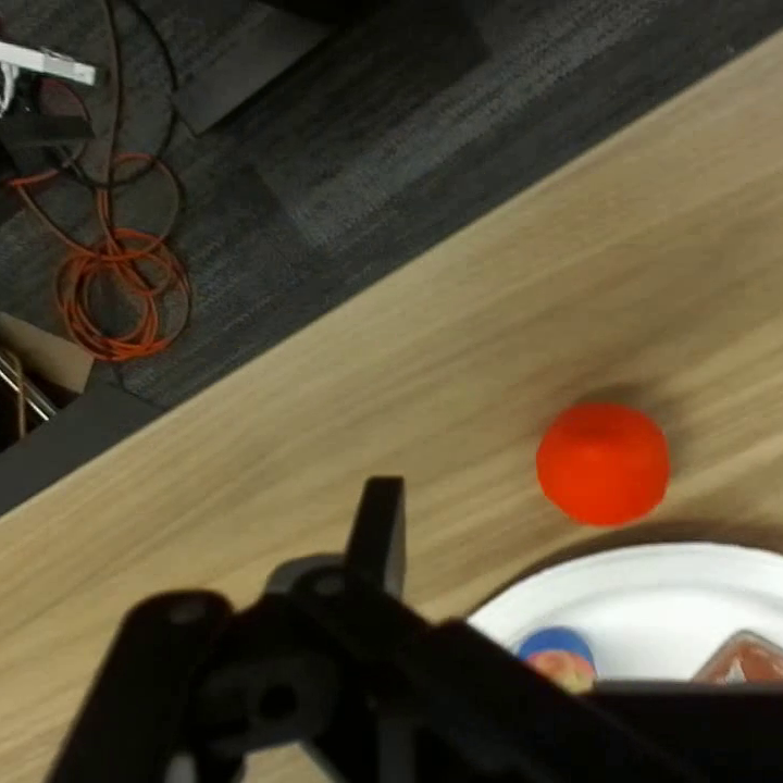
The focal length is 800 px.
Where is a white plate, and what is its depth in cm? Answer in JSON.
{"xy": [657, 599], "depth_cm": 31.4}
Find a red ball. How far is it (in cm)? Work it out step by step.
Pixel: (604, 452)
Edges: (536, 464), (668, 464)
Apparent span = 668 - 536 = 132 px
Physical span ~ 4.3 cm
Distance from the camera = focal length * physical span / apparent span = 800 * 4.3 / 132 = 26.1 cm
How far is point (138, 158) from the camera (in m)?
1.331
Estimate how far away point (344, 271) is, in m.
1.394
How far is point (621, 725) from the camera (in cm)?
7.9
